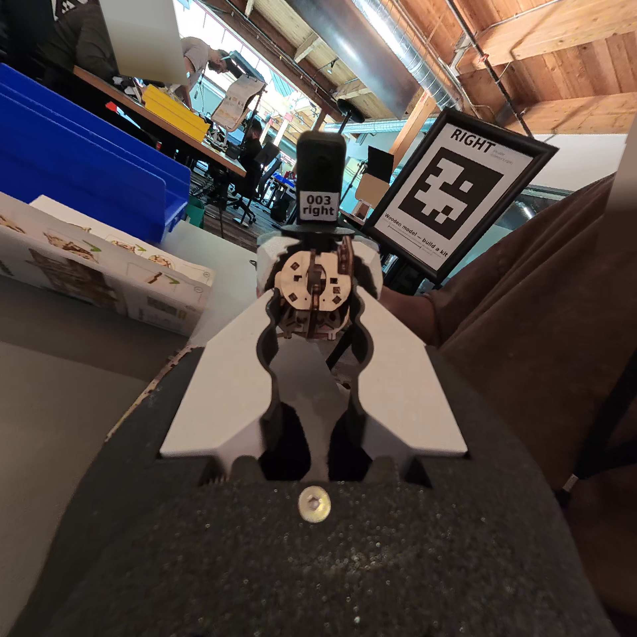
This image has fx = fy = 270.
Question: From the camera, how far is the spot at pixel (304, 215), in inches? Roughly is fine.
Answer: around 11 in

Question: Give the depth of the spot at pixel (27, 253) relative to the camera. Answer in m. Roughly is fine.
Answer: around 0.17 m

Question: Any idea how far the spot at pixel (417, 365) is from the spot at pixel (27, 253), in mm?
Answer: around 234 mm

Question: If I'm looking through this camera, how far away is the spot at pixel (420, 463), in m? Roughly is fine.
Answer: around 0.06 m

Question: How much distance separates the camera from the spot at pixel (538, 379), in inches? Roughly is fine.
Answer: around 11 in

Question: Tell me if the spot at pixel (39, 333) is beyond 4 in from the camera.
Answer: yes

